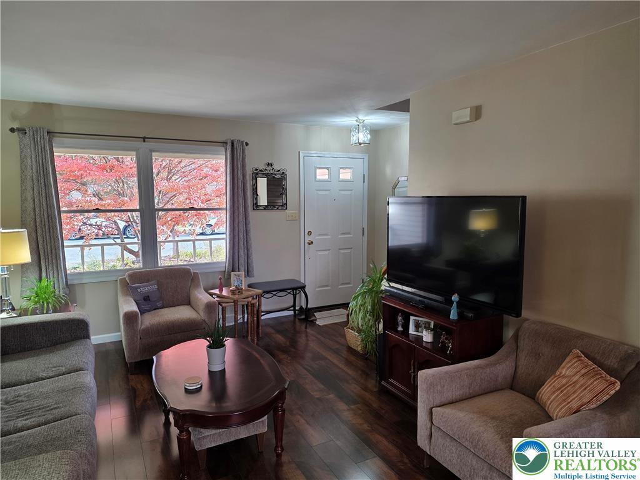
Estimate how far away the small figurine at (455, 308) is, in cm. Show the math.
Edge pixels: (455, 293), (453, 320)
Real span ~ 18.4 cm
Span in pixels = sqrt((455 - 453)**2 + (320 - 293)**2) = 27 px
Focal length ~ 430 px
Distance from the camera = focal length * real span / span in pixels = 430 * 18.4 / 27 = 293.0 cm
